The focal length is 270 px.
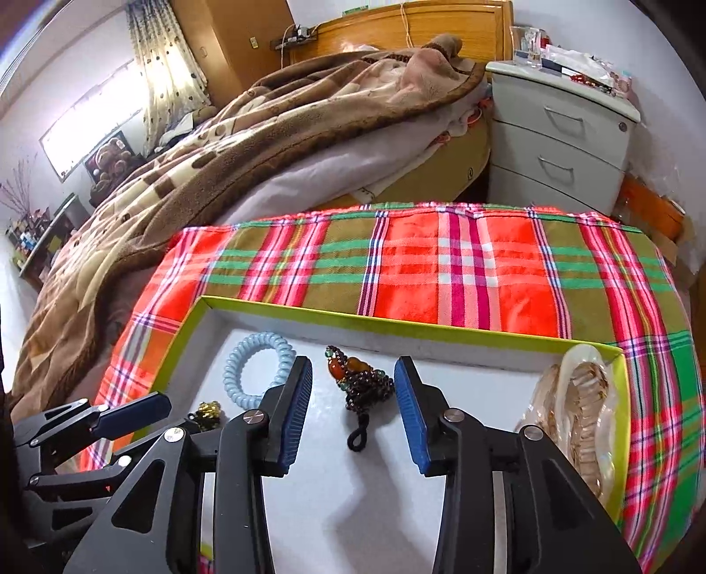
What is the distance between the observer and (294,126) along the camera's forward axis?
41.3 cm

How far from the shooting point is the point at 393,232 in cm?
20.9

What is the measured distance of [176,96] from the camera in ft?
4.757

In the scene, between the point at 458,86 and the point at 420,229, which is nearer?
the point at 420,229

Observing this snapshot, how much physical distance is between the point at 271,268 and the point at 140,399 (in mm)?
149

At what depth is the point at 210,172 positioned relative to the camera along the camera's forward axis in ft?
1.243

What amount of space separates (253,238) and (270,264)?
0.161 ft

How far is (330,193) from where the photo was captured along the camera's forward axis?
1.423ft

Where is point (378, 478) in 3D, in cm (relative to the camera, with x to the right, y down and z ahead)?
(1.4, 9.3, 11.7)

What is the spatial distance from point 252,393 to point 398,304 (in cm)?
11.2

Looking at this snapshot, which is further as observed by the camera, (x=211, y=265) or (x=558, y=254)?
(x=211, y=265)

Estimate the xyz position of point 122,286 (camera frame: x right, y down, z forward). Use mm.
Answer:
(-373, -16, 327)

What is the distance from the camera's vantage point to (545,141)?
0.464 meters

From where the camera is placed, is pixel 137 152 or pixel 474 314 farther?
pixel 137 152

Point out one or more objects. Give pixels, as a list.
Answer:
- dark beaded bracelet (362, 384)

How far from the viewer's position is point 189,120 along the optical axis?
1.551 metres

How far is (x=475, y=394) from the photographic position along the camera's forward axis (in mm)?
130

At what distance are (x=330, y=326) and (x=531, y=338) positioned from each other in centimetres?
10.9
